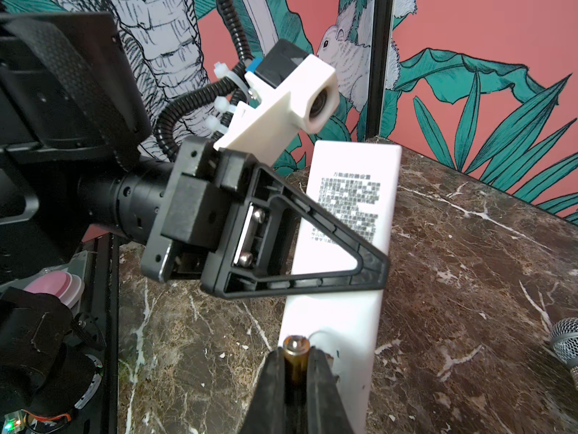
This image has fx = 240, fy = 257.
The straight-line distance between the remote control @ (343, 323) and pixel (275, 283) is 1.5 inches.
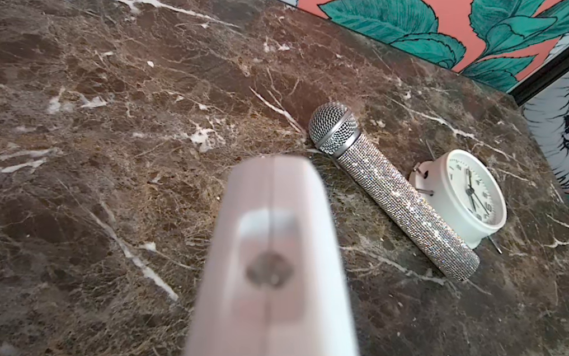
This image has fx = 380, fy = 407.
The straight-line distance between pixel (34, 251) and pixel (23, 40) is 6.8 inches.
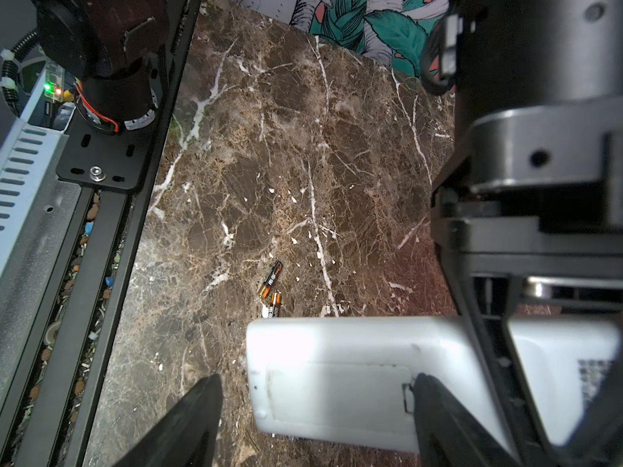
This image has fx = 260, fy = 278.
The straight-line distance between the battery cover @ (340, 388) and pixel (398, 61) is 26.3 inches.
